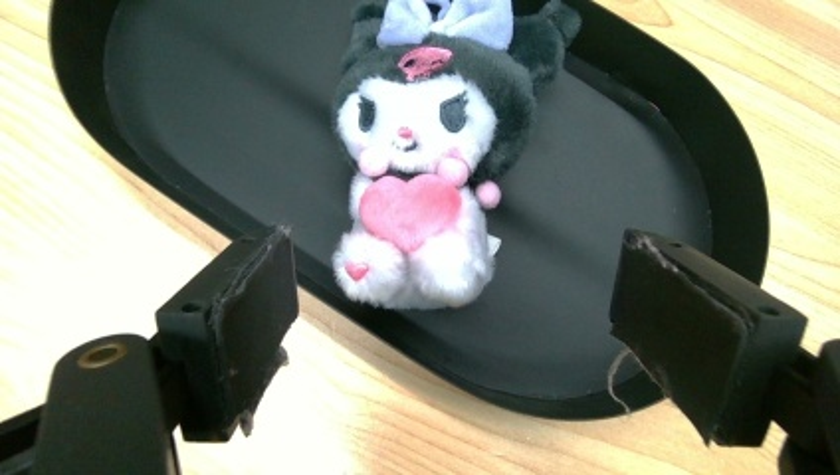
Of the small plush toy @ column 450, row 62 and the black oval tray @ column 199, row 80, the camera is farther from the black oval tray.
The image puts the pink heart @ column 409, row 210 at a depth of 5.2 inches.
The true width of the pink heart @ column 409, row 210 is 1.1 inches.
